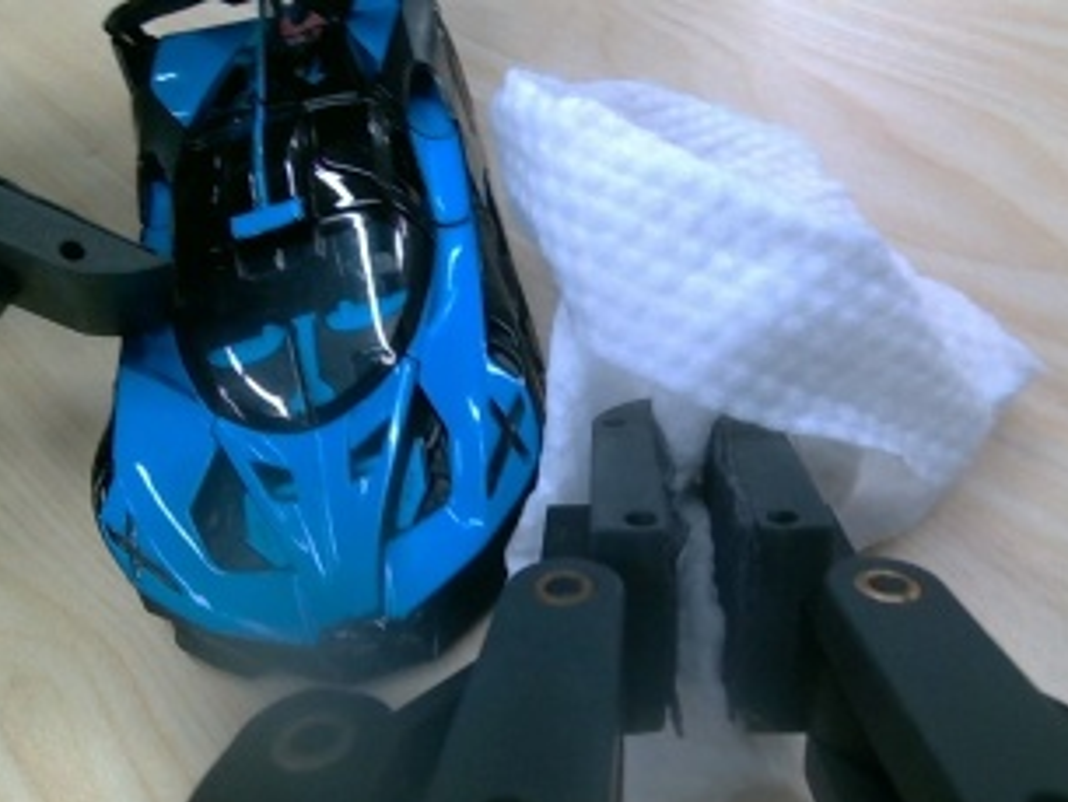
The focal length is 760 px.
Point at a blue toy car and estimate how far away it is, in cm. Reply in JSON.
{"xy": [320, 446], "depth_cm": 10.9}
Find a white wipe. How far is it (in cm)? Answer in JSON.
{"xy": [744, 309], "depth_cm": 8.3}
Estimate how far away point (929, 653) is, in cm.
5.5
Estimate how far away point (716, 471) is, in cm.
8.2
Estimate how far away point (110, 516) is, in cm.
10.7
